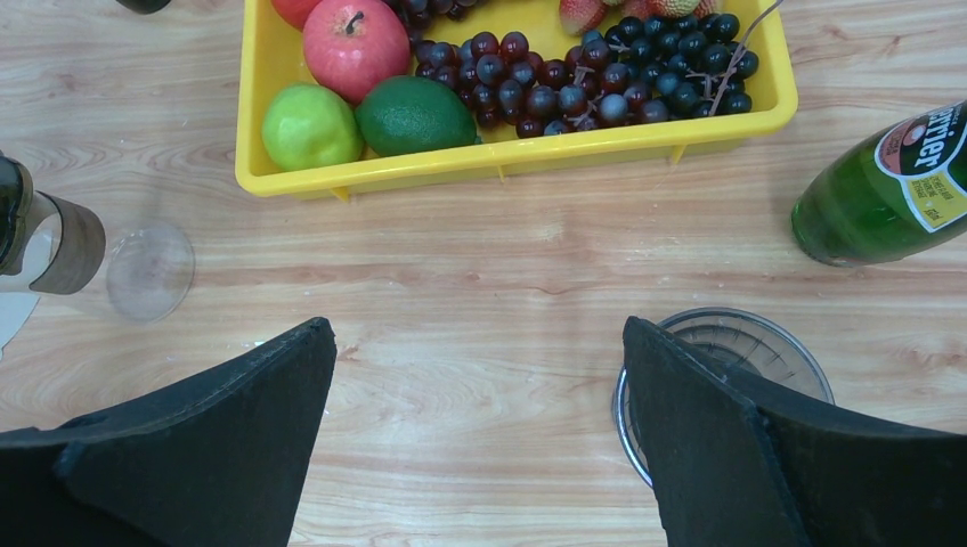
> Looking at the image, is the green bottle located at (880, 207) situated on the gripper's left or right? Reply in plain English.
It's right for the green bottle located at (880, 207).
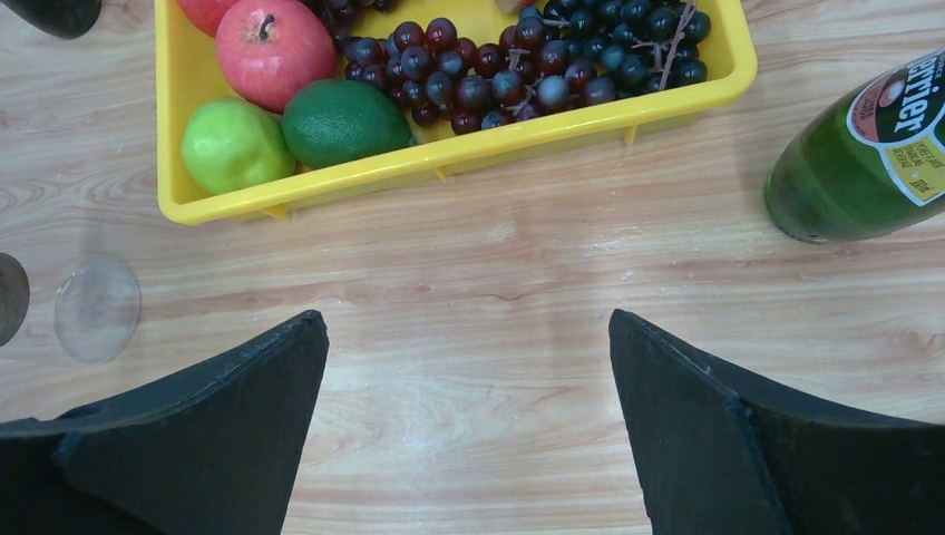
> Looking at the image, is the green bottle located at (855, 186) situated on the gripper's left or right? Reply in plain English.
It's right for the green bottle located at (855, 186).
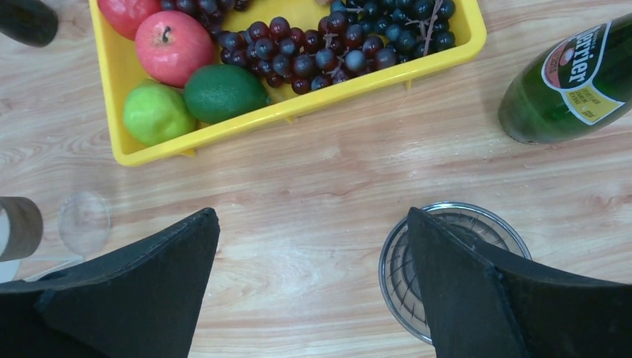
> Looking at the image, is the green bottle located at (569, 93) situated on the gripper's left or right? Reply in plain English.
It's right for the green bottle located at (569, 93).
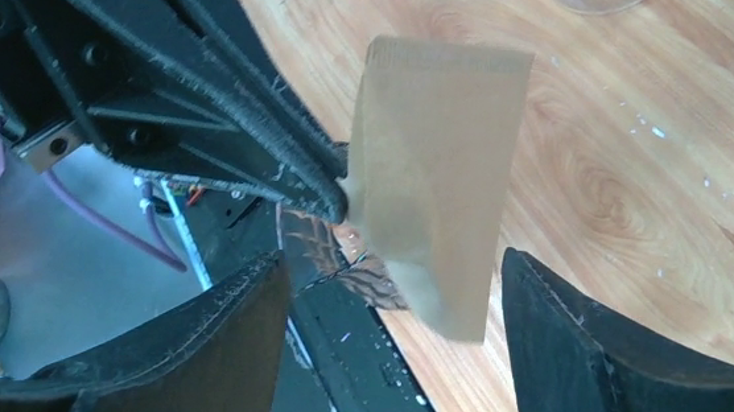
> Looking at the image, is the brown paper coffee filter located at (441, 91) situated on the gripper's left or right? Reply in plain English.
It's right for the brown paper coffee filter located at (441, 91).
